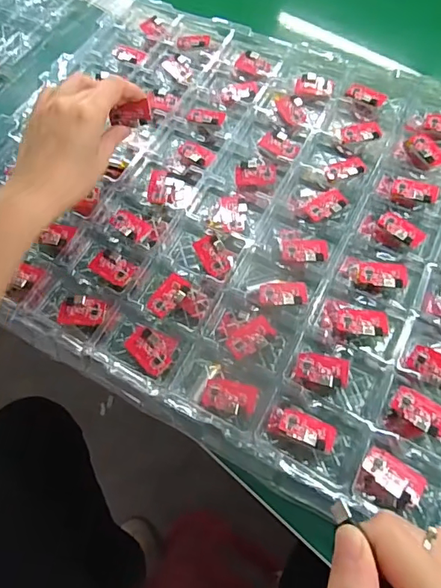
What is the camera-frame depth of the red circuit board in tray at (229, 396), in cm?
32.6
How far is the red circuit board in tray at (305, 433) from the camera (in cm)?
30.7
